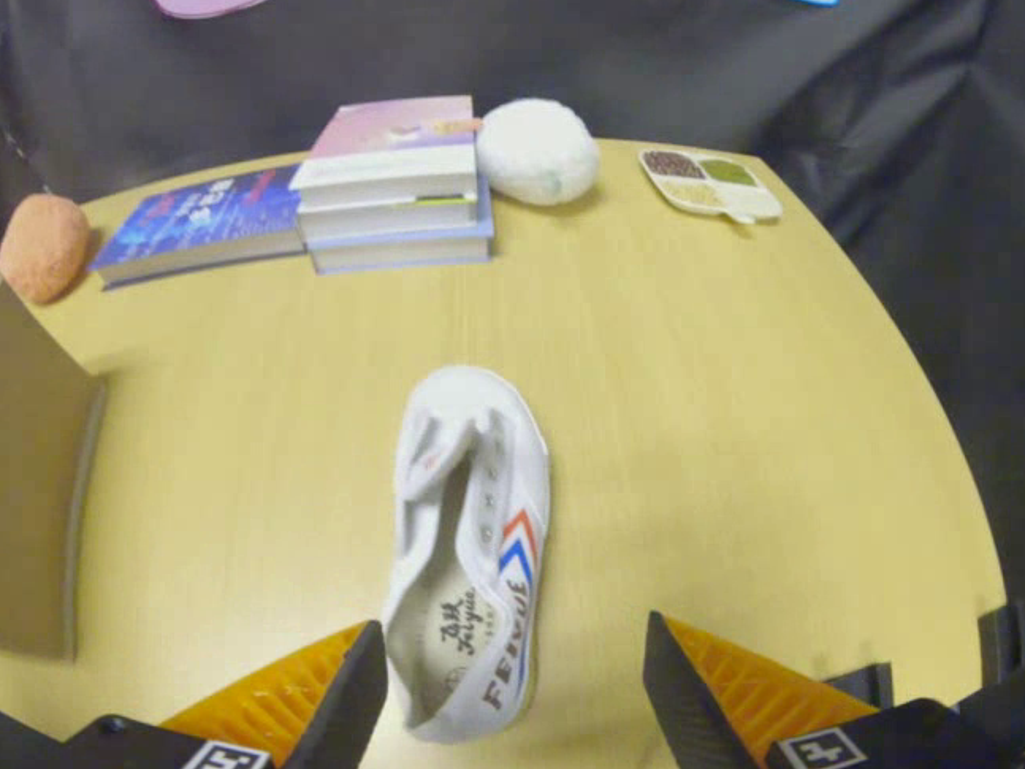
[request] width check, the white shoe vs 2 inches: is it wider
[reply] Yes.
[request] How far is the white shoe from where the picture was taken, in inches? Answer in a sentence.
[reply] That's 9.3 inches.
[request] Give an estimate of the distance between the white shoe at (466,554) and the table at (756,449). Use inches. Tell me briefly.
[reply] About 8.9 inches.
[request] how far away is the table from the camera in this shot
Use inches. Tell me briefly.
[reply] Looks like 13.5 inches.
